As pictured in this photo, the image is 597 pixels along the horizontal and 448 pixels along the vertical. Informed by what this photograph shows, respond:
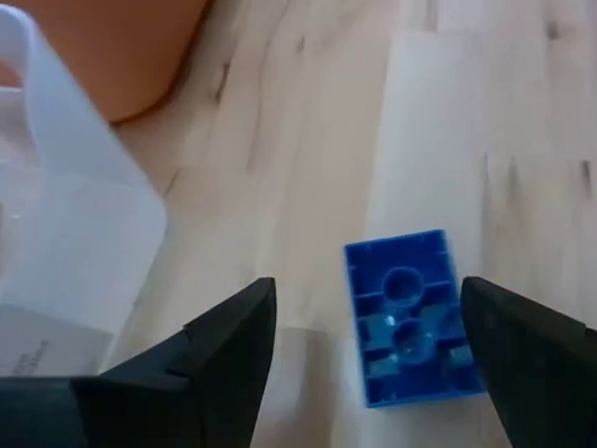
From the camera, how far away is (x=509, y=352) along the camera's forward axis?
3.11 inches

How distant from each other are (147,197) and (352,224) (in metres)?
0.084

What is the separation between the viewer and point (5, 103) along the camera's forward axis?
160 millimetres

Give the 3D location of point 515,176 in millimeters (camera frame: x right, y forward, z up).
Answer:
(85, 151, 19)

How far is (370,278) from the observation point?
0.407 ft

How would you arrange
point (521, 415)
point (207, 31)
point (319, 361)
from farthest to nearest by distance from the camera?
point (207, 31), point (319, 361), point (521, 415)

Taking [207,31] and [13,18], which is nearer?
[13,18]

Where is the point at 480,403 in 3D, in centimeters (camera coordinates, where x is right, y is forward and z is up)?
(5.7, 12.1, -5.7)

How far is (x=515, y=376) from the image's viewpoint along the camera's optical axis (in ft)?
0.253

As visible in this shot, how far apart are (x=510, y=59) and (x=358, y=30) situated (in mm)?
74

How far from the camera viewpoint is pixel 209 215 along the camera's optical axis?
173 mm

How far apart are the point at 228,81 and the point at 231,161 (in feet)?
0.159

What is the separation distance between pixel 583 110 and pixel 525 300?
0.384 feet

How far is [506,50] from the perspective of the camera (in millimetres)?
177

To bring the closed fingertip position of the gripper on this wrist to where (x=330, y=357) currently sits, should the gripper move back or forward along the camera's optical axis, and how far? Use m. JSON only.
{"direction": "forward", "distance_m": 0.030}

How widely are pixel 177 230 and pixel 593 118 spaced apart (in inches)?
6.99

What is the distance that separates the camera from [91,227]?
0.134 m

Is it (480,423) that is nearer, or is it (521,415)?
(521,415)

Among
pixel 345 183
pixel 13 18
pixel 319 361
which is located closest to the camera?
pixel 13 18

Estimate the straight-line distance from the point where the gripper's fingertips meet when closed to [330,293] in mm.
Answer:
40

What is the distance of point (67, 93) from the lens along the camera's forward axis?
0.115 metres

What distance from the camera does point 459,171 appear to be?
157 millimetres

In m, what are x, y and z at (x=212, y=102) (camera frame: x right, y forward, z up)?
(-0.042, 0.200, 0.059)

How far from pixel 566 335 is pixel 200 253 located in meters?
0.132

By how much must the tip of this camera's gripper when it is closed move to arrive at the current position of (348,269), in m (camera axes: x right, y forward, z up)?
(-0.003, 0.017, 0.006)

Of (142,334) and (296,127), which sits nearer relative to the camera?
(142,334)

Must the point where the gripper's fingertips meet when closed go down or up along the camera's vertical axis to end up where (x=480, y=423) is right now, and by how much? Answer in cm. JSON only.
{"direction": "down", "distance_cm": 4.2}
